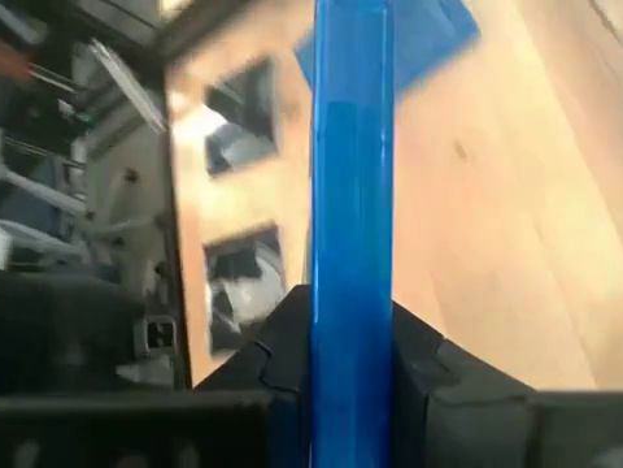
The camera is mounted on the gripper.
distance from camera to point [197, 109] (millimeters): 617
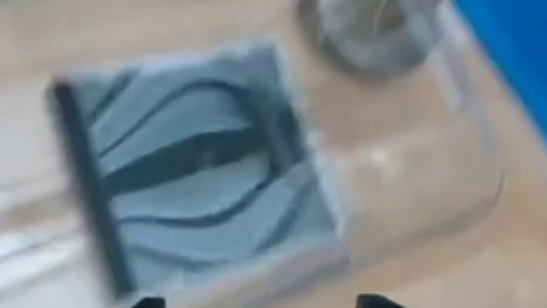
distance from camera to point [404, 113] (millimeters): 425
